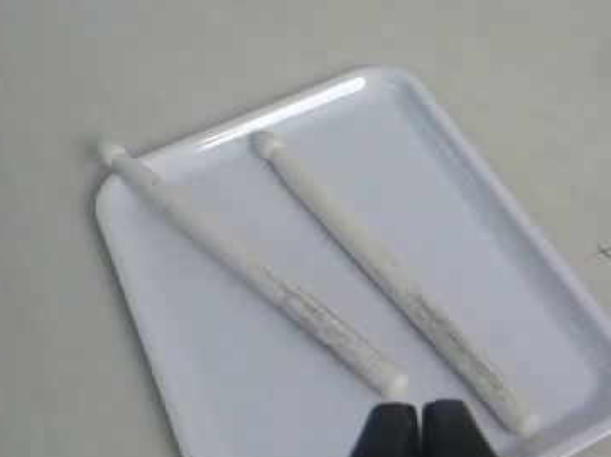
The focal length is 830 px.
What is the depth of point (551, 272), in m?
0.409
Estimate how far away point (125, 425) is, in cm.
38.5
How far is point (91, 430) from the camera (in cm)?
38.4
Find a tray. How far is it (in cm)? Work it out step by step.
Position in the image: (223, 420)
Edges: (152, 372), (537, 230)
Size in pixels = sqrt((537 - 152)^2 + (372 - 230)^2) = 410 px
True size: about 20.1 cm
Depth = focal length * true size / size in pixels = 830 * 20.1 / 410 = 40.7 cm
